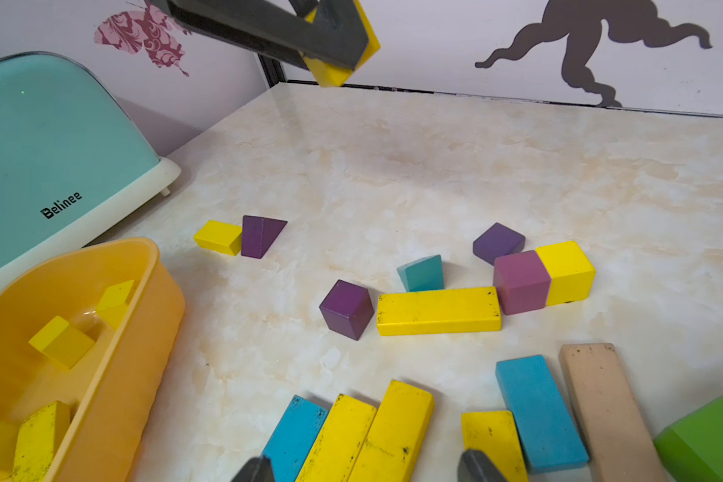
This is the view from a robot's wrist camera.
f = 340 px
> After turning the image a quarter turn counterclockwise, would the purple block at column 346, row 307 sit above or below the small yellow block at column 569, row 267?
below
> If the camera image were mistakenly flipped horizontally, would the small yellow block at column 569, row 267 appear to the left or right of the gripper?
left
